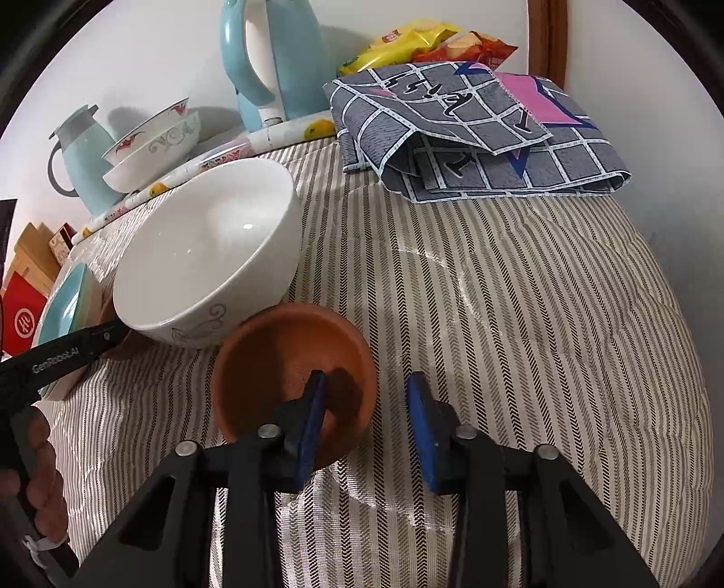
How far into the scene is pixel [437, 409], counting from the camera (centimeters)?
Around 8.6 centimeters.

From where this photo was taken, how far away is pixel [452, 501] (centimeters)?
It's roughly 9.4 centimeters from the lens.

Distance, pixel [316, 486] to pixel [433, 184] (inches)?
It's about 7.8 inches.

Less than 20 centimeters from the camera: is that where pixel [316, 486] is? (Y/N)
Y

